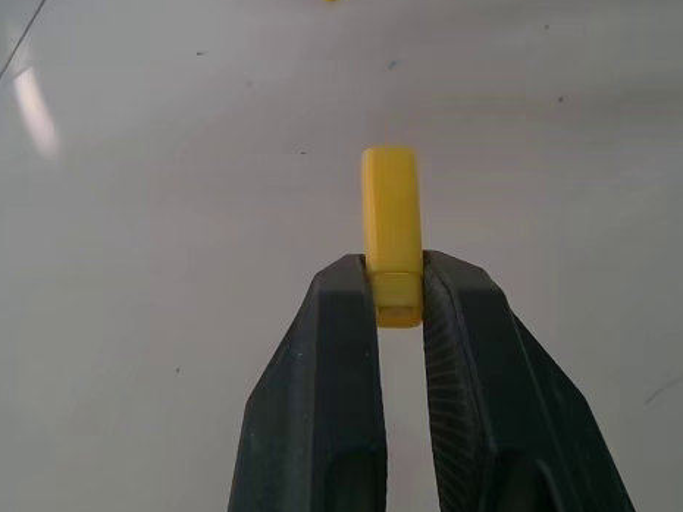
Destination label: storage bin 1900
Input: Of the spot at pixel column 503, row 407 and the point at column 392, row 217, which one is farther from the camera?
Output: point at column 392, row 217
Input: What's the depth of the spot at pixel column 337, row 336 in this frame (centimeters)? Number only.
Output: 7.2
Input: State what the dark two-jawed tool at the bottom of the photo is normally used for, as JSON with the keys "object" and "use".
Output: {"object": "gripper", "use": "grasping and holding objects"}
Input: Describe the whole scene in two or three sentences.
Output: Two dark gripper jaws reach in from the bottom of the photo and hold a narrow, glossy yellow object between their tips. Behind them is a smooth, pale grey surface with a few small dark specks and a bright reflection near the upper left. A tiny bit of something yellow shows at the top edge.
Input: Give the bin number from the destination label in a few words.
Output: Bin 1900
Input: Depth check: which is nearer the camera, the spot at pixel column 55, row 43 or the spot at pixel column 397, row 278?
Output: spot at pixel column 397, row 278
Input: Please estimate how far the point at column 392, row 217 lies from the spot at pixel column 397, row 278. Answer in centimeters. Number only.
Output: 1.1
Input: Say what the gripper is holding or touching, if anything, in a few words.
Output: A narrow, glossy yellow object
